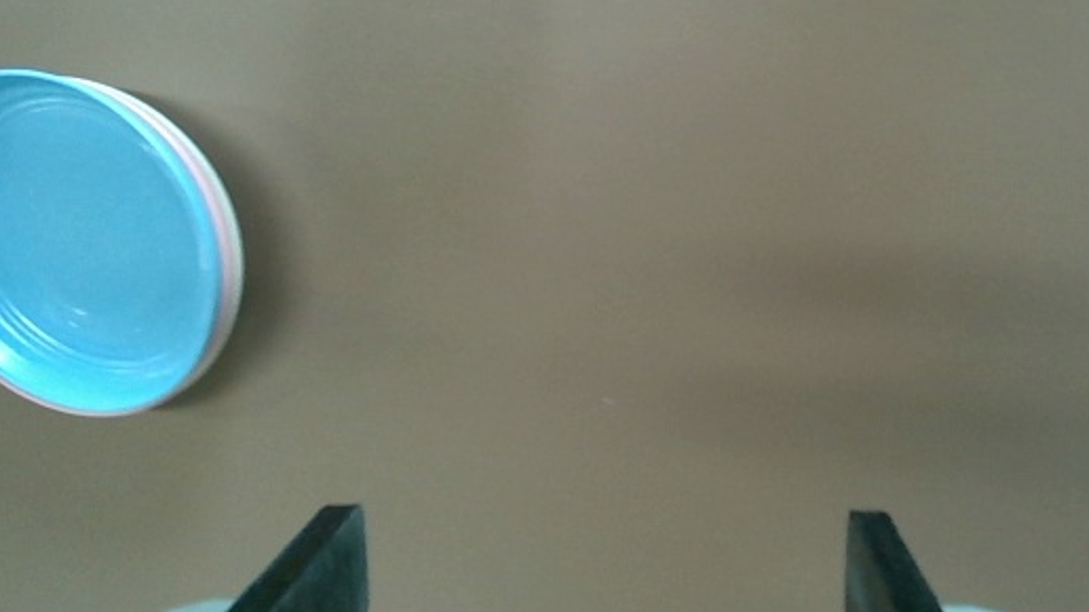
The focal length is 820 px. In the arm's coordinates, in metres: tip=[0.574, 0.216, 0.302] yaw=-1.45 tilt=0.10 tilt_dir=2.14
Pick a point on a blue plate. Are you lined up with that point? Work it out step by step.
Blue plate: pixel (106, 302)
Spot straight below the gripper: (691, 253)
Error right in the image ~ -0.342 m
Error up in the image ~ -0.026 m
Image right, in the arm's axes = (cos(yaw), sin(yaw)) = (cos(-1.45), sin(-1.45)) = (0.121, -0.993)
Image up, in the arm's axes = (-sin(yaw), cos(yaw)) = (0.993, 0.121)
Move = error right * image right + error up * image up = -0.342 * (0.121, -0.993) + (-0.026) * (0.993, 0.121) = (-0.067, 0.336) m
New position = tip + move = (0.574, 0.216) + (-0.067, 0.336) = (0.507, 0.552) m
Distance to move = sqrt((-0.067)**2 + 0.336**2) = 0.343 m
Lined up (within 0.02 m)? 0.343 >= 0.02, so no
